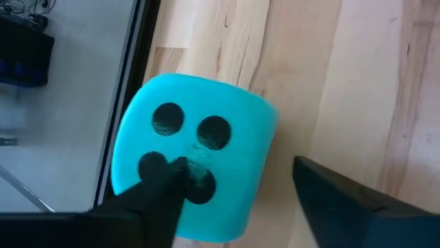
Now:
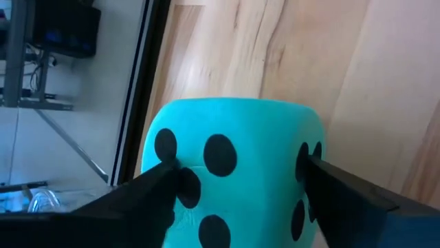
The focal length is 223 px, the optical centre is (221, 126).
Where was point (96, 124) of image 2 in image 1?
[47, 158]
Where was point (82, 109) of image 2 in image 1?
[28, 142]
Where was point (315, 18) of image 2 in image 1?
[288, 65]
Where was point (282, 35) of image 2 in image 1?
[262, 77]
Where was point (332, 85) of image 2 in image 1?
[308, 119]
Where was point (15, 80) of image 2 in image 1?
out of view
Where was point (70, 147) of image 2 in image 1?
[11, 187]
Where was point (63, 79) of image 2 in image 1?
[4, 110]
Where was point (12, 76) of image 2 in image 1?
out of view
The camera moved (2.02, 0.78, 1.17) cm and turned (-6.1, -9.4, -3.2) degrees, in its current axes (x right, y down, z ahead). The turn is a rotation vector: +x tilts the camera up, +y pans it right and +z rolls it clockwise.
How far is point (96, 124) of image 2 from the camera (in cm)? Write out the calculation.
Same point in image 1: (47, 158)
Lens distortion: small
With the camera's turn undone = (47, 158) rotated by (6.1, 9.4, 3.2) degrees = (100, 124)
Parallax in x = 100 - 96 = 4 px, too small to triangulate
Depth by eye ≈ 215.9 cm
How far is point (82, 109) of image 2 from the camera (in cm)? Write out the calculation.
Same point in image 1: (28, 142)
Lens distortion: small
With the camera's turn undone = (28, 142) rotated by (6.1, 9.4, 3.2) degrees = (85, 109)
Parallax in x = 85 - 82 = 3 px, too small to triangulate
Depth by eye ≈ 235.7 cm
